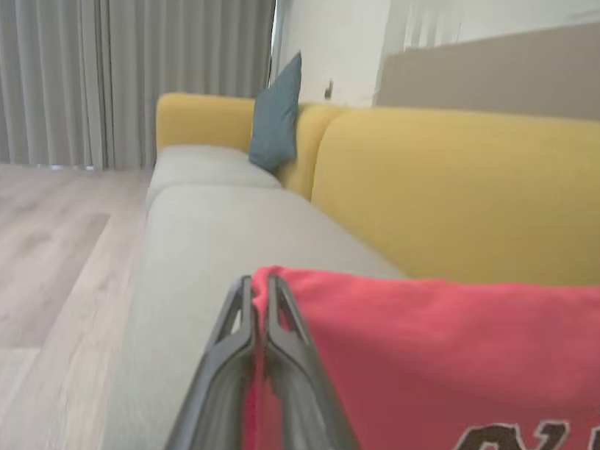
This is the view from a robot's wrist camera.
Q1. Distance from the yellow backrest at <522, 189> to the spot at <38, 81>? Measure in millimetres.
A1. roughly 3494 mm

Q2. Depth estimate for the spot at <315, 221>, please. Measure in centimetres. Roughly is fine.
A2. It's about 105 cm away.

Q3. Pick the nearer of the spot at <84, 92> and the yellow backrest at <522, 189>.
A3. Pretty sure it's the yellow backrest at <522, 189>.

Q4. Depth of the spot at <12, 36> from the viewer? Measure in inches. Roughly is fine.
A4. Roughly 104 in.

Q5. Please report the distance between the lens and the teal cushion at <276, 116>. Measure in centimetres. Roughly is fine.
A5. Maybe 165 cm.

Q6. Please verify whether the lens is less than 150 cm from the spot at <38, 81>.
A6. No

